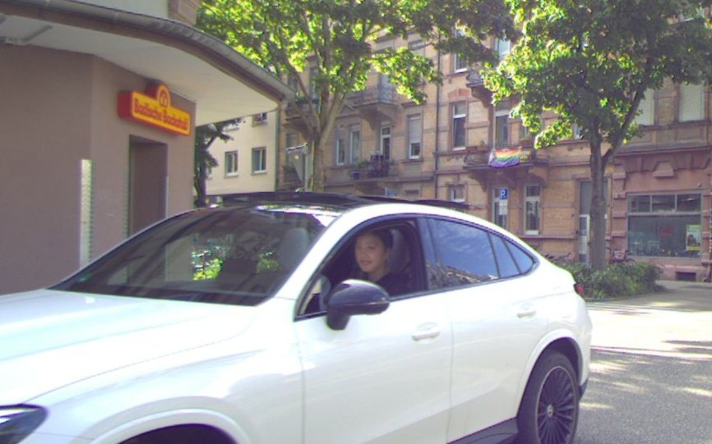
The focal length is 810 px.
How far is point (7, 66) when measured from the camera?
7950 mm

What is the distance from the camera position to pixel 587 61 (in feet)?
70.4

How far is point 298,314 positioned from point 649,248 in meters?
26.5

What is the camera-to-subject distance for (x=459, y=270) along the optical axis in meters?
4.30

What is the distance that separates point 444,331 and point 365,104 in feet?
125

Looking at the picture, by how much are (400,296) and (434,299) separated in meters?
0.34

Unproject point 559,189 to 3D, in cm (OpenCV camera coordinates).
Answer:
(803, -126, 3118)

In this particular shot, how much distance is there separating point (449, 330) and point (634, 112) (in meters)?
26.4

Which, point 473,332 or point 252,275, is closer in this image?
point 473,332

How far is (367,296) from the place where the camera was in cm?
364

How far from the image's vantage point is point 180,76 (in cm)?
959

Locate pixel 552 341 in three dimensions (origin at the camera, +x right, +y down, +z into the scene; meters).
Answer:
(1.23, 0.72, 4.94)

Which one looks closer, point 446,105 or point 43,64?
point 43,64

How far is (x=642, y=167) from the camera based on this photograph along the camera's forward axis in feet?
91.7

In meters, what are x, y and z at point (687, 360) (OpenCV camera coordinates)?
(3.79, 1.54, 8.78)

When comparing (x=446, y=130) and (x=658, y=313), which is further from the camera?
(x=446, y=130)

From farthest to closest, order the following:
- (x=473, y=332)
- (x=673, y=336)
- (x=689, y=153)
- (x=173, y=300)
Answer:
(x=689, y=153) > (x=673, y=336) > (x=473, y=332) > (x=173, y=300)

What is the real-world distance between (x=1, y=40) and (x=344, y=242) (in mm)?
5411

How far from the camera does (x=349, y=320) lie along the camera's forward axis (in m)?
3.65

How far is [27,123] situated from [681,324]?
9.61 meters

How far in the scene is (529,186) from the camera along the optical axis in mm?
36559

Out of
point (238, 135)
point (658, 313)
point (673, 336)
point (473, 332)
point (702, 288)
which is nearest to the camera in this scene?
point (473, 332)

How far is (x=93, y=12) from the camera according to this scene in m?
7.40
